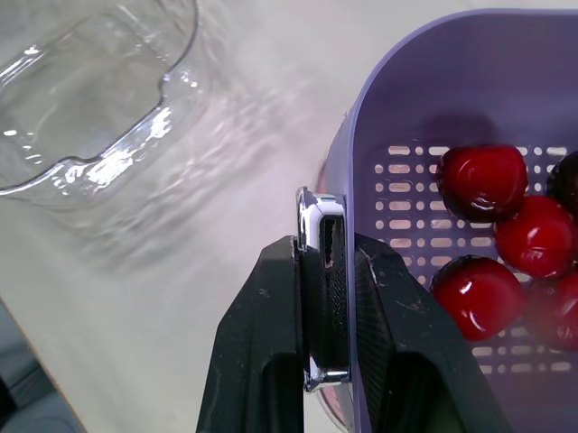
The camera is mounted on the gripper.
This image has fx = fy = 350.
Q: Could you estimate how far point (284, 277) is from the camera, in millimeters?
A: ~73 millimeters
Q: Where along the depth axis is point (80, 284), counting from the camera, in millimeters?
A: ~228 millimeters
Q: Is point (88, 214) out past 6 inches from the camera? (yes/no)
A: yes
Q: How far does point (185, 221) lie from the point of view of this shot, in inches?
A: ~9.4 inches
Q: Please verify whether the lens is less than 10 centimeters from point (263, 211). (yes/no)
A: no
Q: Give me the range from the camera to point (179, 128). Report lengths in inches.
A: ~9.7 inches
